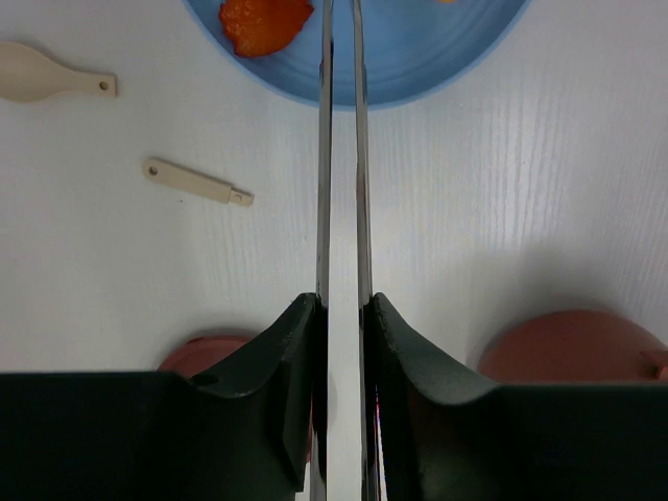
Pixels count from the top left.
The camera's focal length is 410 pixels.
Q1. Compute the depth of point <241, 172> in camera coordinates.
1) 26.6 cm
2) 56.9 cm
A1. 1)

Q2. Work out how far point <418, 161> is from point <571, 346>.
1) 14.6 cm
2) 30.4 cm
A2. 1)

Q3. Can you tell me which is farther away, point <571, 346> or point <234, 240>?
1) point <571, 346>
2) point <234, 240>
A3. 2)

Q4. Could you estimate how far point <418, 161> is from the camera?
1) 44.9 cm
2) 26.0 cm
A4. 2)

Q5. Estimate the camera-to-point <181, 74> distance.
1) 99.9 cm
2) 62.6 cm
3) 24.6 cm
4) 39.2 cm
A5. 3)

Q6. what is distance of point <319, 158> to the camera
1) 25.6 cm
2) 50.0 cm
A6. 1)

